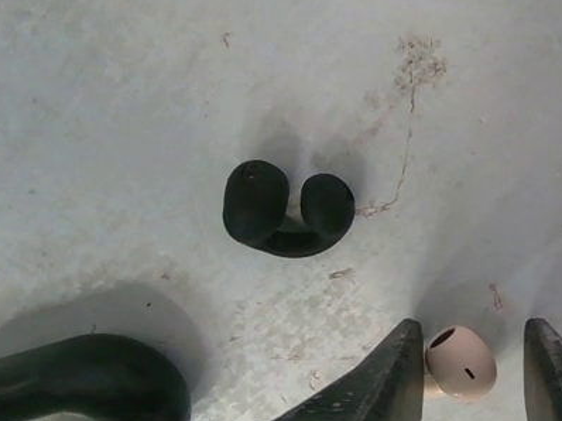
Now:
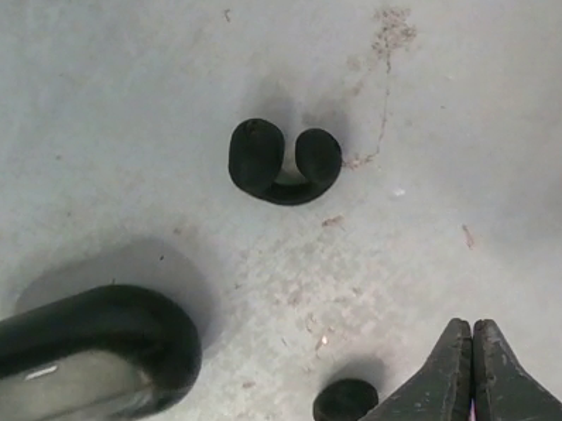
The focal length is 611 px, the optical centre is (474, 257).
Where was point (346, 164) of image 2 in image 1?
[359, 212]
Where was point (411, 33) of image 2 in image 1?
[441, 67]
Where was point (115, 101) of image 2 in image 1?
[96, 132]
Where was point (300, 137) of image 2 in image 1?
[306, 183]
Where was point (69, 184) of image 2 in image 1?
[45, 221]
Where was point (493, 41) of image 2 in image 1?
[536, 80]
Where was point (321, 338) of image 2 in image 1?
hidden
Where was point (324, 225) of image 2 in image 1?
[331, 277]
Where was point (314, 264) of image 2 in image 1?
[319, 319]
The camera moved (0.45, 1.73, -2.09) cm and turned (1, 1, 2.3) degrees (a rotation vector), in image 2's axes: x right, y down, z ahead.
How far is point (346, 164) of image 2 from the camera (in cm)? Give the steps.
Match in image 1: (359, 212)
Lens distortion: small
Corrected for the turn = (359, 212) rotated by (-1, -1, -2.3) degrees = (347, 227)
Disparity in y = 227 - 164 = 63 px
Pixels from centre = 227 - 257 = -30 px
Depth = (focal length * move down - pixels from centre * move ahead) / disparity = (611 * 1.73 - (-30) * (-2.09)) / 63 = (1057.03 - 62.7) / 63 = 994.33 / 63 = 15.8 cm
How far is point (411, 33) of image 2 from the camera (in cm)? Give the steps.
Match in image 1: (441, 67)
Lens distortion: small
Corrected for the turn = (441, 67) rotated by (-1, -1, -2.3) degrees = (423, 80)
Disparity in y = 80 - 33 = 47 px
Pixels from centre = 80 - 257 = -177 px
Depth = (focal length * move down - pixels from centre * move ahead) / disparity = (611 * 1.73 - (-177) * (-2.09)) / 47 = (1057.03 - 369.93) / 47 = 687.1 / 47 = 14.6 cm
